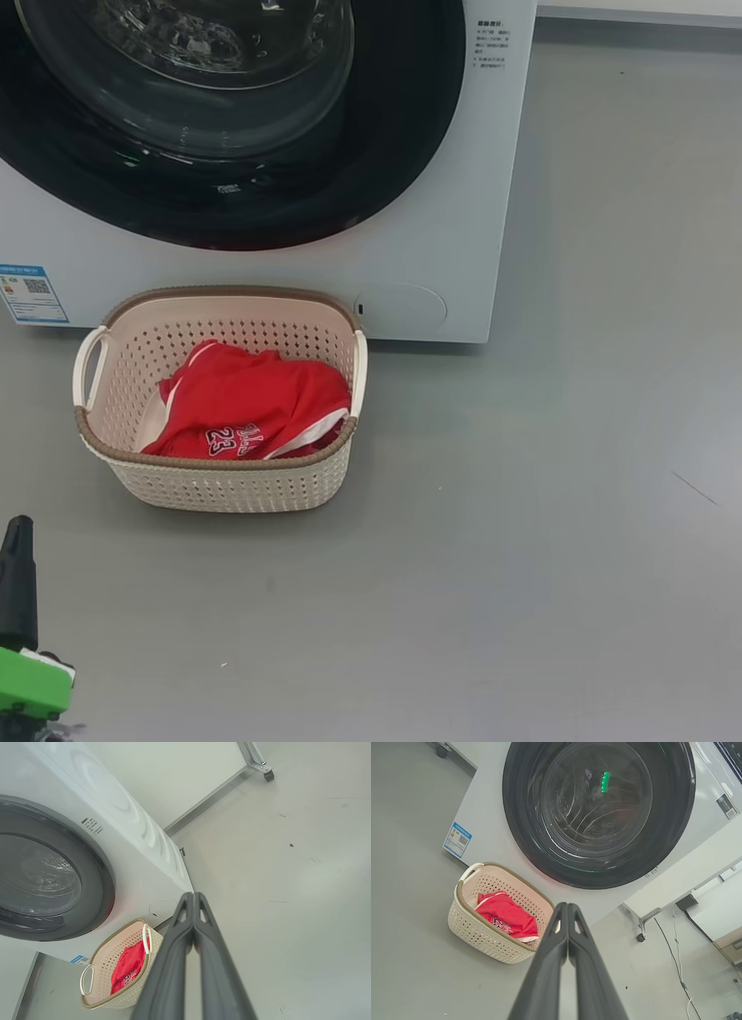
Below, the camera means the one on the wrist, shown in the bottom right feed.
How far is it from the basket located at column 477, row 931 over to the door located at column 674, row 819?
52.0 cm

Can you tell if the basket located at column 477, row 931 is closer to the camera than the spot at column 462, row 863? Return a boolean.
true

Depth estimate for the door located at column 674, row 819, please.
42.3 cm

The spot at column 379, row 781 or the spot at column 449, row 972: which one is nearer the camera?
the spot at column 449, row 972

